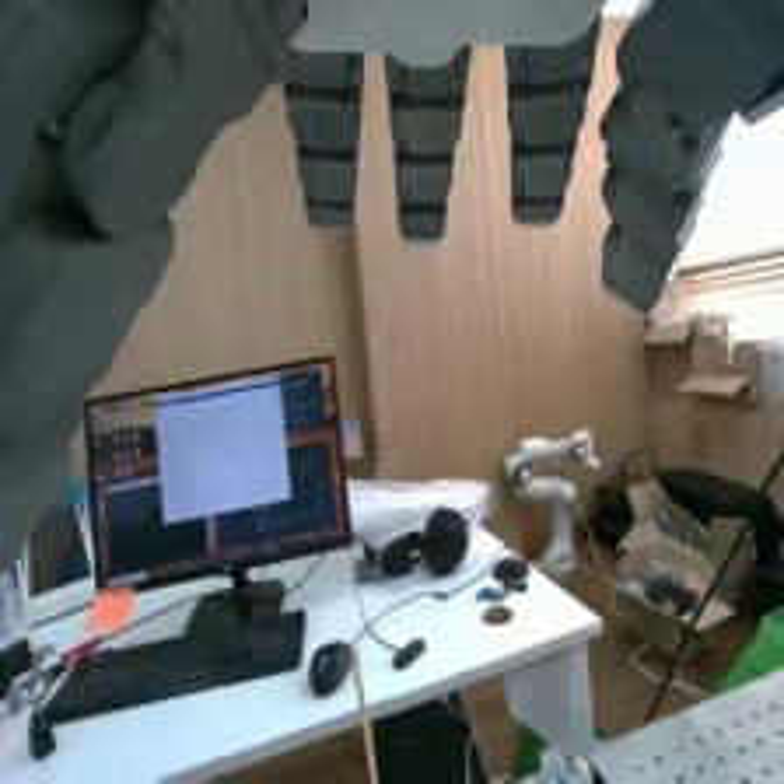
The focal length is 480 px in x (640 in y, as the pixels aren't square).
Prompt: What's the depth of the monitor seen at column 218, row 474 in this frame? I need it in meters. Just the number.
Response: 1.037

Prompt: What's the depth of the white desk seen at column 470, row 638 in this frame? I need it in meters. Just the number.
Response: 0.839

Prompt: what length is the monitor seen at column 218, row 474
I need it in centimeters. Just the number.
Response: 53.0

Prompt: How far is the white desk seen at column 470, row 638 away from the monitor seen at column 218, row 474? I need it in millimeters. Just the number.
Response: 584

